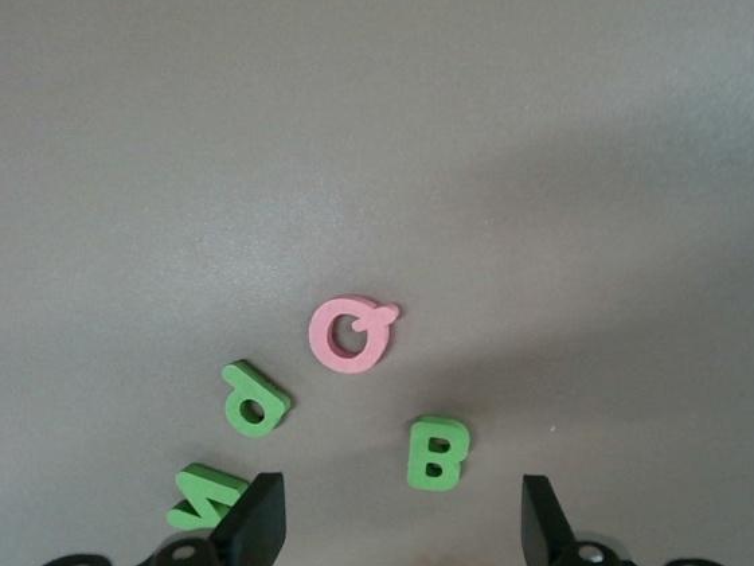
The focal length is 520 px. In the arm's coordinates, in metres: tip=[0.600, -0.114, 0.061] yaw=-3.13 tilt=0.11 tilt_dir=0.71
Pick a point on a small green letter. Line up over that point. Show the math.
Small green letter: pixel (437, 438)
Where the gripper would land: (421, 440)
Offset right in the picture ≈ 0.006 m
Offset up in the picture ≈ -0.002 m
Picture right, in the arm's axes = (cos(yaw), sin(yaw)) = (cos(-3.13), sin(-3.13)) = (-1.000, -0.012)
Picture up, in the arm's axes = (-sin(yaw), cos(yaw)) = (0.012, -1.000)
Move = offset right × picture right + offset up × picture up = 0.006 × (-1.000, -0.012) + (-0.002) × (0.012, -1.000) = (-0.006, 0.002) m
Target = tip + move = (0.600, -0.114) + (-0.006, 0.002) = (0.594, -0.112) m
Distance to move = √((-0.006)² + 0.002²) = 0.006 m
Lined up before moving (within 0.02 m)? 0.006 < 0.02, so yes
